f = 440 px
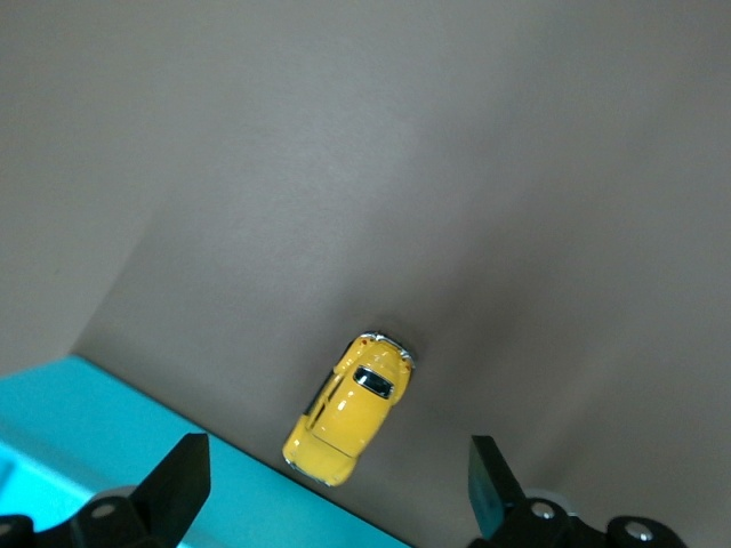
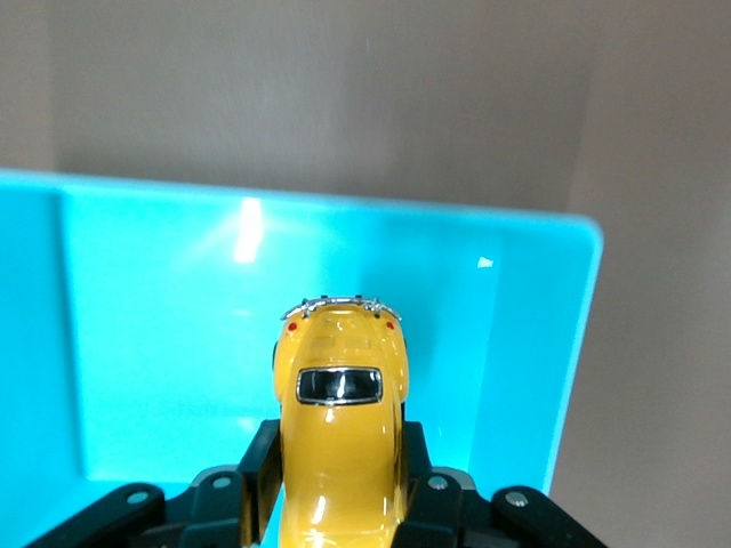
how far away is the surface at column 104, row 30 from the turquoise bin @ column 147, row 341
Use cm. 19.5 centimeters
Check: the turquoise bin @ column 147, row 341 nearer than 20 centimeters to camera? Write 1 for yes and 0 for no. 0
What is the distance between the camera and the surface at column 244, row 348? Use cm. 31.0 centimeters
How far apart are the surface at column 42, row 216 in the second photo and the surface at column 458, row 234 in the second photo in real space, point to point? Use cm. 26.4 centimeters
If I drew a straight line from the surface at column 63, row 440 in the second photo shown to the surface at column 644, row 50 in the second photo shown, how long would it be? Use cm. 47.0 centimeters
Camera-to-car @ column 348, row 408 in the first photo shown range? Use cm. 26.8 centimeters
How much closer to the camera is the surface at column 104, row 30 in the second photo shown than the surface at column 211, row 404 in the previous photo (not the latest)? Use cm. 4.7 centimeters
